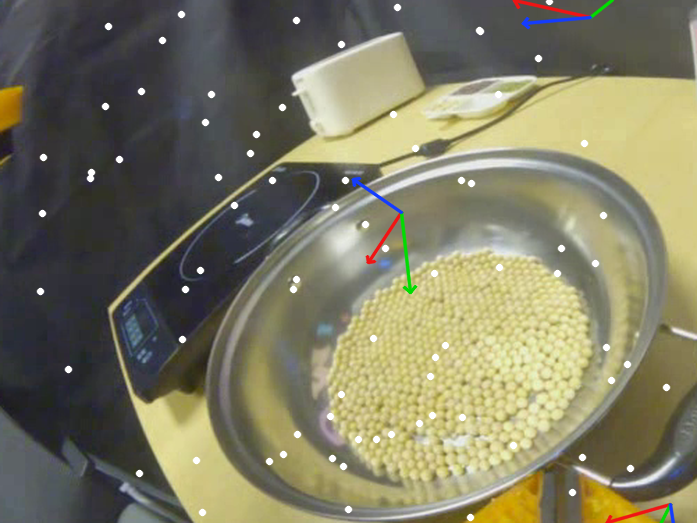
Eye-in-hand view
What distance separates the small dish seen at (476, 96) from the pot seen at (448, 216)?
43.8 cm.
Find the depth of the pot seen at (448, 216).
32.9 cm.
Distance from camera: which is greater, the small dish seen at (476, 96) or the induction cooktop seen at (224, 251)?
The small dish.
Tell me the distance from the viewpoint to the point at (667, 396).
17.5 cm.
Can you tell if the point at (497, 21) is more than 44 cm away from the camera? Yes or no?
Yes.
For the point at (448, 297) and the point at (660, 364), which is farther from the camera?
The point at (448, 297).
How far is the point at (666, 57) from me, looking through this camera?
48.1 cm.
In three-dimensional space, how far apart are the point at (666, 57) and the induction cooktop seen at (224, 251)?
66.4 cm.
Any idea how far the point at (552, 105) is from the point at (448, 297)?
43.0 cm.
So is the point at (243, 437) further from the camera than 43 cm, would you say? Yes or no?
No.
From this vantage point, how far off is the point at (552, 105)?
55.4 cm.
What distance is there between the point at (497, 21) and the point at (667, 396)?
77.1 cm.
